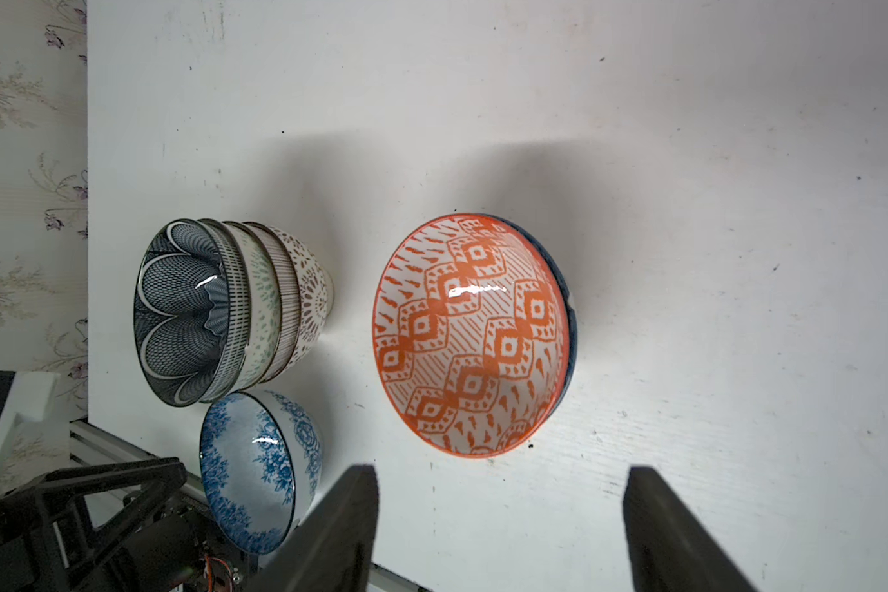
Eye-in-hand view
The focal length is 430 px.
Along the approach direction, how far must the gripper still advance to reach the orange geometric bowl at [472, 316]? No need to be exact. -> approximately 6 inches
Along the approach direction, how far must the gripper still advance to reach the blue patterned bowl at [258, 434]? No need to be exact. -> approximately 8 inches
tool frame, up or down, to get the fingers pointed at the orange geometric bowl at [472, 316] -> down
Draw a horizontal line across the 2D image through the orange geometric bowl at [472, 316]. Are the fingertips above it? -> nope
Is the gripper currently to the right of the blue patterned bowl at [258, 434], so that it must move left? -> yep
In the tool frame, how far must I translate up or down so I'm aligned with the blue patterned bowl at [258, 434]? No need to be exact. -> down 9 inches
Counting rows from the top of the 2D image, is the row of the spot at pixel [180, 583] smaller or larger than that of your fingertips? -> larger
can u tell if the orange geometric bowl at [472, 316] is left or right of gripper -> left
